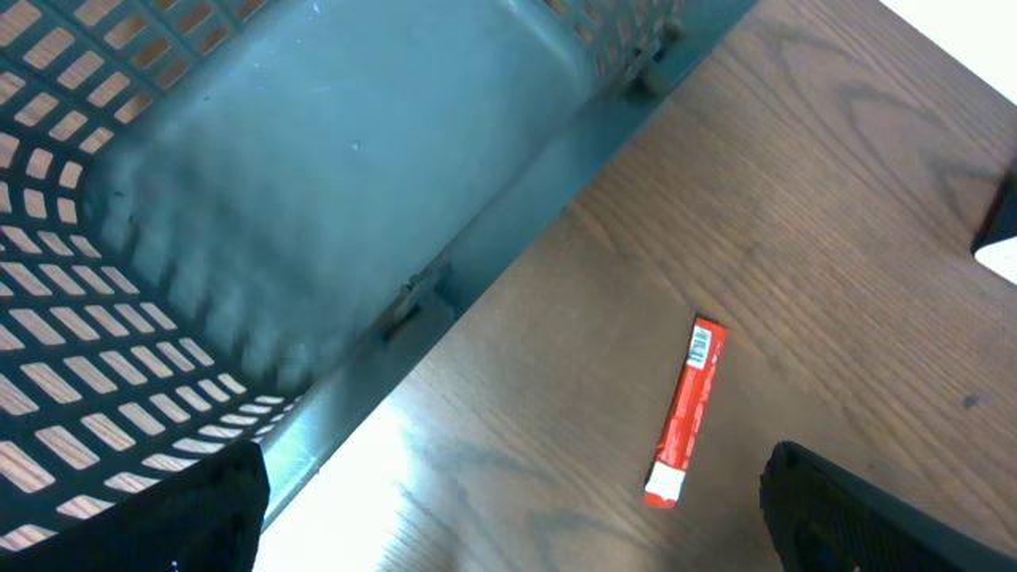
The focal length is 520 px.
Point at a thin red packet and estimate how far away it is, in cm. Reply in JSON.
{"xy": [679, 434], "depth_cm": 42.6}
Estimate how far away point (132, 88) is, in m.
0.37
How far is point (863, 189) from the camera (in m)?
0.46
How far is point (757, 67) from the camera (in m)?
0.46
